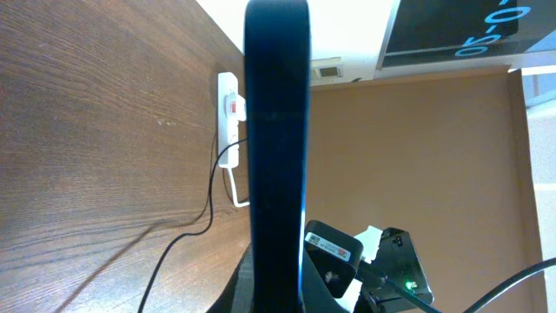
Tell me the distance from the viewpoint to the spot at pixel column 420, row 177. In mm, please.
It's roughly 879 millimeters from the lens.
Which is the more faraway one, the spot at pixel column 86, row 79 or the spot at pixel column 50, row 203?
The spot at pixel column 86, row 79 is the more distant one.
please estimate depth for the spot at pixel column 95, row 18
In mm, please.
Estimated at 311 millimeters.
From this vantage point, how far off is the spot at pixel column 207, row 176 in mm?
539 millimeters from the camera.
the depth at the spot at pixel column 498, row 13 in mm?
I'd say 635 millimeters.
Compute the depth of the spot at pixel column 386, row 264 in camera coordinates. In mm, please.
It's 265 millimeters away.
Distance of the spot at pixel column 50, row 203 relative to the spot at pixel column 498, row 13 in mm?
Roughly 886 millimeters.
